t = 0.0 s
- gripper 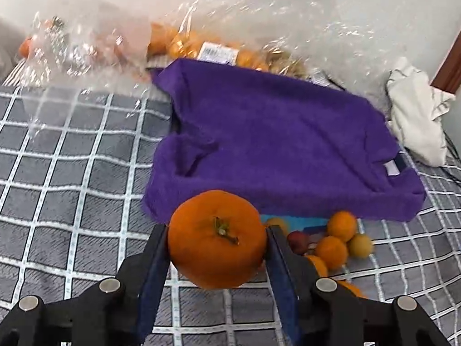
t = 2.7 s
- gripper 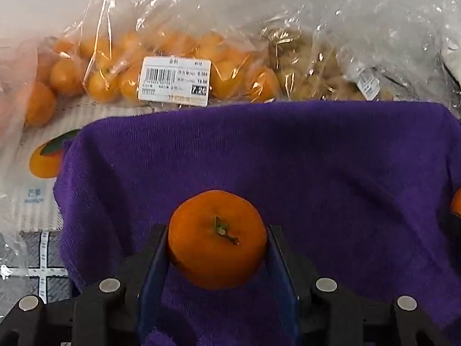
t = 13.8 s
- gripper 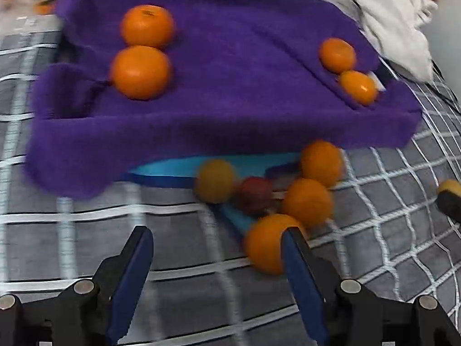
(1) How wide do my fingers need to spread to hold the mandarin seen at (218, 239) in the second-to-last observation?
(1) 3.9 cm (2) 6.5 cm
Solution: (1) 3.9 cm
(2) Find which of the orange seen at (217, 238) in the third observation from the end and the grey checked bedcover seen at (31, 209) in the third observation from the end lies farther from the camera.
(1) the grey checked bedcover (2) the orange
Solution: (1) the grey checked bedcover
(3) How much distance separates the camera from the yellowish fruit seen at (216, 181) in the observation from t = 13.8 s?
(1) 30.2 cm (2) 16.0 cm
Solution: (2) 16.0 cm
